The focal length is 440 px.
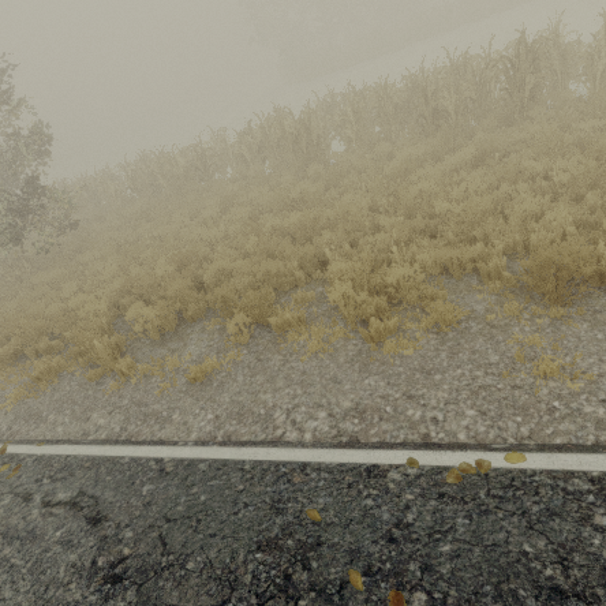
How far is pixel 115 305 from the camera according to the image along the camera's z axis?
9810mm

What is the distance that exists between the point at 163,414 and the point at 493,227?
18.5 ft

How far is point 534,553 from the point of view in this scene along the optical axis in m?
3.16

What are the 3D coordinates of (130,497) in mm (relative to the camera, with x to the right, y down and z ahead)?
(-1879, 2099, 4504)

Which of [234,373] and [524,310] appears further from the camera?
[234,373]

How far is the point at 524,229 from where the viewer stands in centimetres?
669

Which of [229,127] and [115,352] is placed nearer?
[115,352]

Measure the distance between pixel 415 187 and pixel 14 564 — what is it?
8379 millimetres

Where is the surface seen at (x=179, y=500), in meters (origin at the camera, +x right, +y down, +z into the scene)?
(-1.27, 2.00, 4.30)

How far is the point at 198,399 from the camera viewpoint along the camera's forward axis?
19.3 feet

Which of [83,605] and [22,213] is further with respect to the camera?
[22,213]

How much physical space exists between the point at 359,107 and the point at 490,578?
1209 centimetres

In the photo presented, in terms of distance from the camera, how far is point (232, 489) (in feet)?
14.0

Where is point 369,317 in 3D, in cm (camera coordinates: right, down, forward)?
(86, 19, 613)

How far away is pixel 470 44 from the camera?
26.2 m

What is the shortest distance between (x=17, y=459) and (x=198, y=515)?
11.1ft

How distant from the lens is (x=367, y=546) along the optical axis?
3453mm

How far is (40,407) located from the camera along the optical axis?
22.7 ft

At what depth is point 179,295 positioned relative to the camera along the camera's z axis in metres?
8.08

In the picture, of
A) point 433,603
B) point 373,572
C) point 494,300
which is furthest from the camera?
point 494,300

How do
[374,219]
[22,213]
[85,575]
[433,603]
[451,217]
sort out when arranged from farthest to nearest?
[22,213], [374,219], [451,217], [85,575], [433,603]

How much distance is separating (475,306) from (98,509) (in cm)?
507
